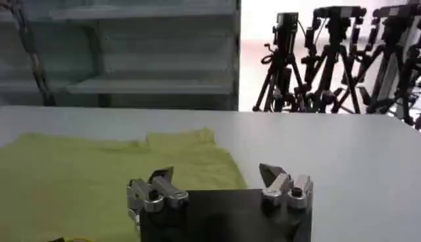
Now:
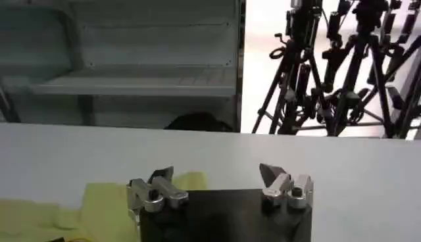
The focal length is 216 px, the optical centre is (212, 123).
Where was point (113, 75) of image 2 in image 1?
[131, 78]
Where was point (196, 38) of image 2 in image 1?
[200, 47]
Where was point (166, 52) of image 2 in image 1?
[174, 59]
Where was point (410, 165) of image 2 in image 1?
[333, 125]
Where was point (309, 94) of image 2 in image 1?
[292, 92]
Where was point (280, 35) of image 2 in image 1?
[268, 45]
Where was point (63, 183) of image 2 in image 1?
[132, 134]
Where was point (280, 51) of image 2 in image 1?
[269, 57]
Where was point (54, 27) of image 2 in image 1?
[83, 39]
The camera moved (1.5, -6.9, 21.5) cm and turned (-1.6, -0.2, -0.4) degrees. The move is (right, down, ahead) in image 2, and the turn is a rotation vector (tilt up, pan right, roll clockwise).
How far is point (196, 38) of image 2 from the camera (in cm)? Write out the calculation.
Same point in image 1: (200, 47)
Lens distortion: small
Corrected for the turn = (200, 47) rotated by (1.6, 0.2, 0.4) degrees = (201, 40)
Shift in x = 201 - 196 = 5 px, too small to triangulate
Estimated depth ≈ 109.8 cm
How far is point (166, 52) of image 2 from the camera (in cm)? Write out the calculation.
Same point in image 1: (174, 59)
Lens distortion: small
Corrected for the turn = (174, 59) rotated by (1.6, 0.2, 0.4) degrees = (175, 52)
Shift in x = 175 - 166 = 9 px, too small to triangulate
Estimated depth ≈ 114.4 cm
